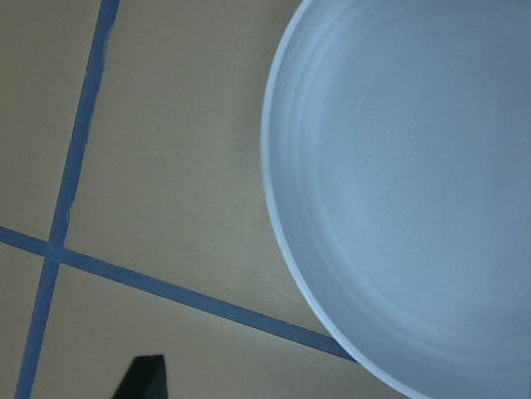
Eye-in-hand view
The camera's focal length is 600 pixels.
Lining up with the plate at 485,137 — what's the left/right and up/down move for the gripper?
right by 0.077 metres, up by 0.050 metres

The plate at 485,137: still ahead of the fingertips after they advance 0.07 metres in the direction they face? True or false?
true

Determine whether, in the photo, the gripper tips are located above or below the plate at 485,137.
below

